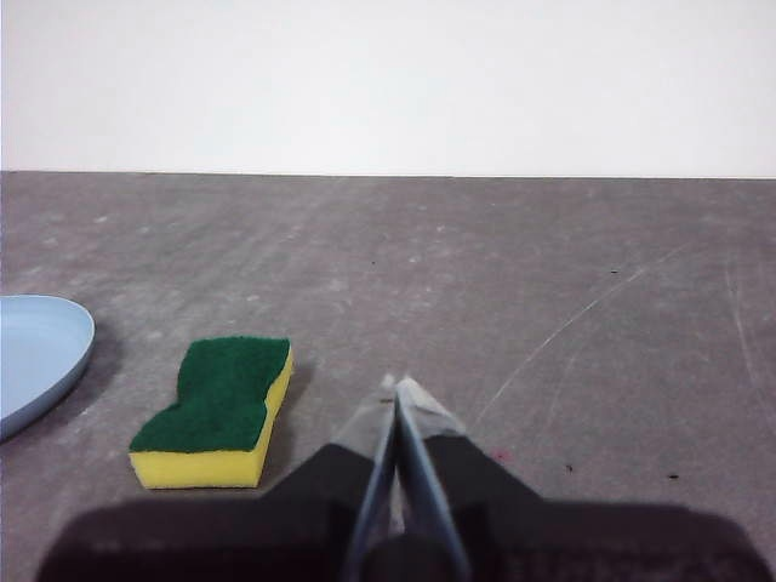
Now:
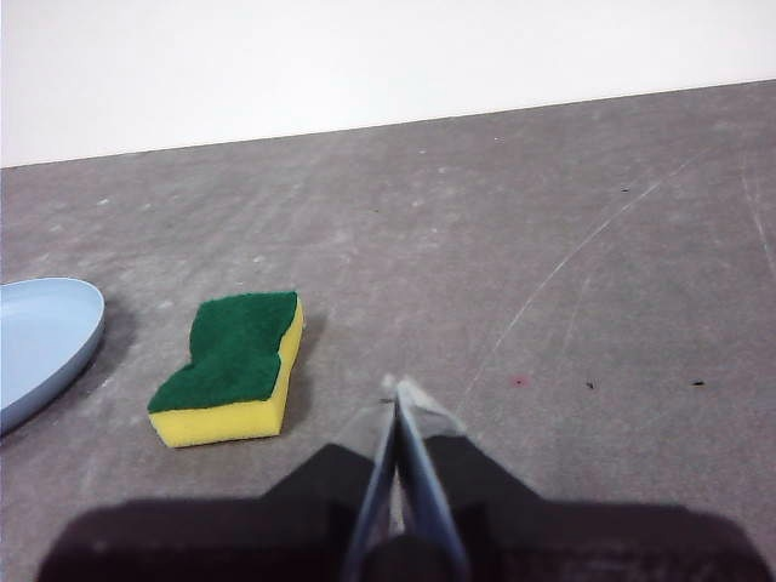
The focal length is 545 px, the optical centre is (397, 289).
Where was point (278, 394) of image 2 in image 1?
[261, 445]
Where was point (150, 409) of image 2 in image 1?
[132, 448]
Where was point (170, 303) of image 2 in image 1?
[159, 334]
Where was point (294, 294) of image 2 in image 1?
[286, 341]
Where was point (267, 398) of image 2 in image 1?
[250, 449]
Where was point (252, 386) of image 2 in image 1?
[237, 435]
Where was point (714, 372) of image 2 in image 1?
[688, 467]
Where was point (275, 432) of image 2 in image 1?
[254, 484]
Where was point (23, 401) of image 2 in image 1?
[2, 424]
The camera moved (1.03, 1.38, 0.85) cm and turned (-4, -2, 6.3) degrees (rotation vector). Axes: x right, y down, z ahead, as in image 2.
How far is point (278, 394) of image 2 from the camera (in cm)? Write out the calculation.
Same point in image 1: (261, 445)
Lens distortion: small
Corrected for the turn = (261, 445) rotated by (4, 2, -6.3) degrees = (299, 416)
Parallax in y = 416 - 394 = 22 px
Pixels from centre = 416 - 289 = 127 px
Depth = (focal length * move down - pixels from centre * move ahead) / parallax = (545 * 1.38 - 127 * 0.85) / 22 = (752.1 - 107.95) / 22 = 644.15 / 22 = 29.3 cm
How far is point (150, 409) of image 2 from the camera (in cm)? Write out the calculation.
Same point in image 1: (132, 448)
Lens distortion: small
Corrected for the turn = (132, 448) rotated by (4, 2, -6.3) degrees = (176, 431)
Parallax in x = 176 - 150 = 26 px
Pixels from centre = 176 - 397 = -221 px
Depth = (focal length * move right - pixels from centre * move ahead) / parallax = (545 * 1.03 - (-221) * 0.85) / 26 = (561.35 - (-187.85)) / 26 = 749.2 / 26 = 28.8 cm
